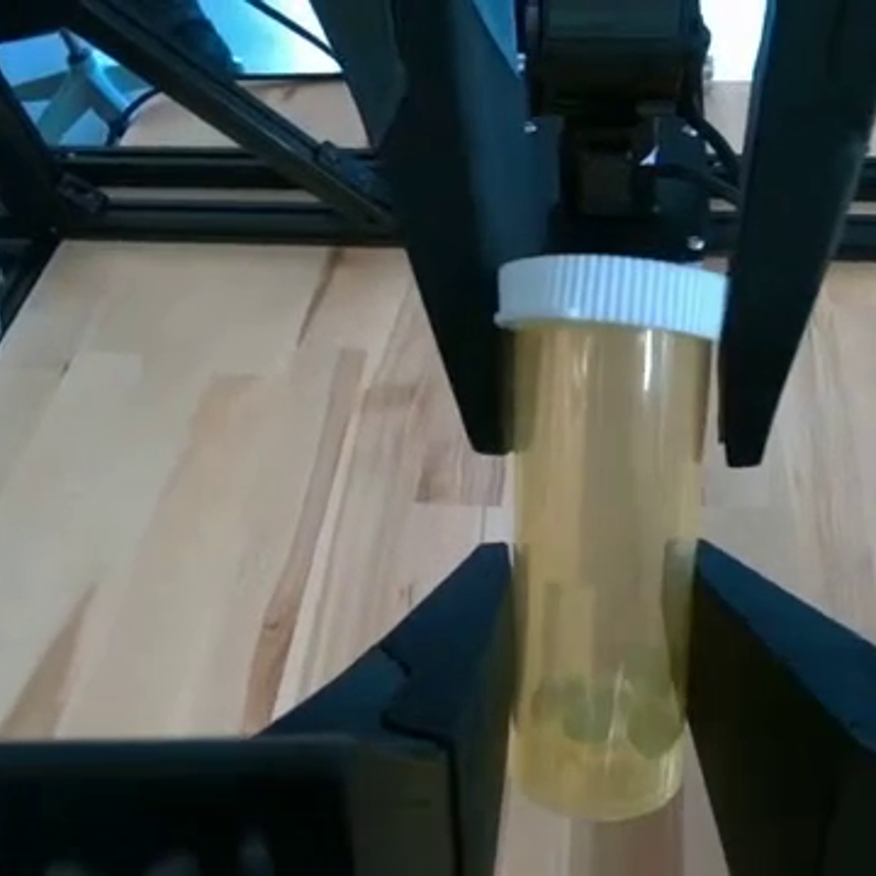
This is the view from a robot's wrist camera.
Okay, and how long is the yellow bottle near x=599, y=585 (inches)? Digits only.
2.5
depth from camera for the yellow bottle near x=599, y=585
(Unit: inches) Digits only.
3.5
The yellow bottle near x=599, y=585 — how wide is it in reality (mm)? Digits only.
21
